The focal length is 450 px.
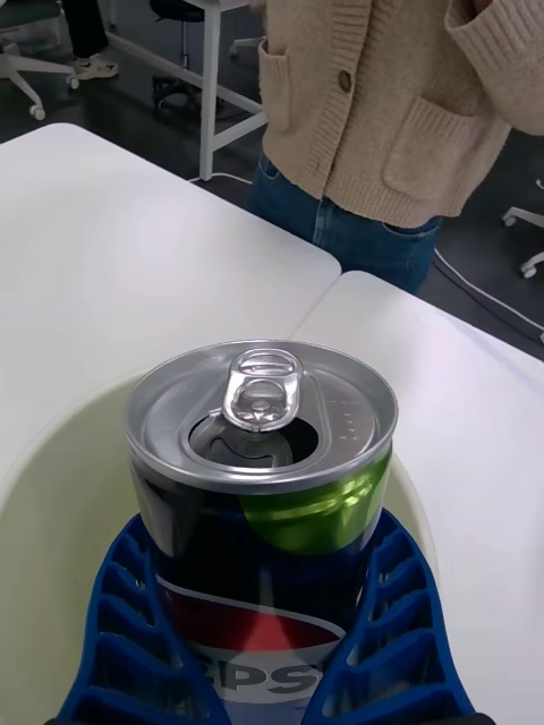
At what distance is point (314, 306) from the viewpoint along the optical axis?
622 millimetres

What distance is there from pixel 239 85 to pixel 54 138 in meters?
2.394

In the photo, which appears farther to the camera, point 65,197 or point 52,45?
point 52,45

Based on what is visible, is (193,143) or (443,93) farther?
(193,143)

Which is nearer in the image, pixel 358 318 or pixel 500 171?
pixel 358 318

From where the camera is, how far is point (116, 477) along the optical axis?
282 millimetres

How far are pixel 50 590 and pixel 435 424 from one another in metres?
0.434

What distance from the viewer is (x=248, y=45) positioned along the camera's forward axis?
3072 mm

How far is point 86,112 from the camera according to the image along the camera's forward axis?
8.080 ft

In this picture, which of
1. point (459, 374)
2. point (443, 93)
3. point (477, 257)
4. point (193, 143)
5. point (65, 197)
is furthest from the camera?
point (193, 143)

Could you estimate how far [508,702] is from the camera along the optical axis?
0.376m

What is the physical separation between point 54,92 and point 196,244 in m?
2.619

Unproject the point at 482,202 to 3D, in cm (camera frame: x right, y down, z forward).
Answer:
(113.7, -87.6, 237.9)

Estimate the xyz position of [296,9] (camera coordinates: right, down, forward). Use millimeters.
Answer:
(31, -434, 538)

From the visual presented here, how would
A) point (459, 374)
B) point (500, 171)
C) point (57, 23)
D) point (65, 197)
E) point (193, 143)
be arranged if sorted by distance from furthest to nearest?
point (57, 23)
point (500, 171)
point (193, 143)
point (65, 197)
point (459, 374)

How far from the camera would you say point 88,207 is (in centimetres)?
68.9

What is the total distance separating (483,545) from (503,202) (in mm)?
2456

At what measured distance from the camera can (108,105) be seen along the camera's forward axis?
99.69 inches

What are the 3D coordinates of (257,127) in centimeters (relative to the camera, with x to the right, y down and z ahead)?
(-7.0, -130.3, 242.9)

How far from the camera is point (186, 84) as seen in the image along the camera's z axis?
263.3 cm

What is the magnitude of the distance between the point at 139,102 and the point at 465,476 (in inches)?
112.62

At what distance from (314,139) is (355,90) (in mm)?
82

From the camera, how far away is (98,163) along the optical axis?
2.500 ft
